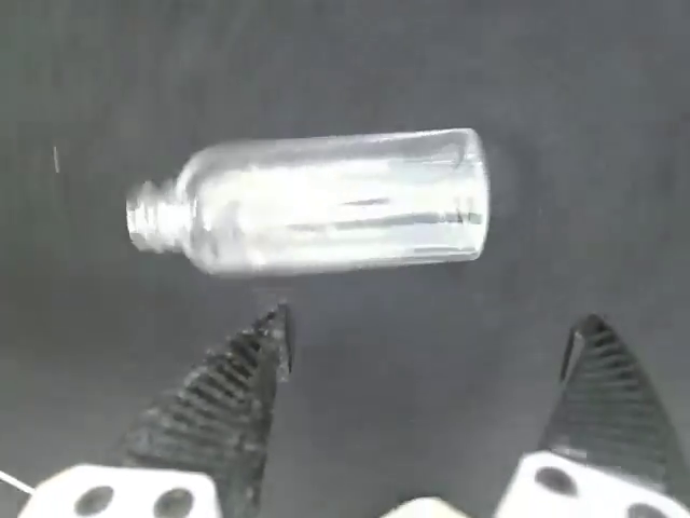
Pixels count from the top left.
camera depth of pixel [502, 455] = 25 cm.
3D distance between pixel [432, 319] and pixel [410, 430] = 7 cm.
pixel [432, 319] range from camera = 21 cm.
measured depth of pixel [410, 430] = 24 cm.
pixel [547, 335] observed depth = 22 cm.
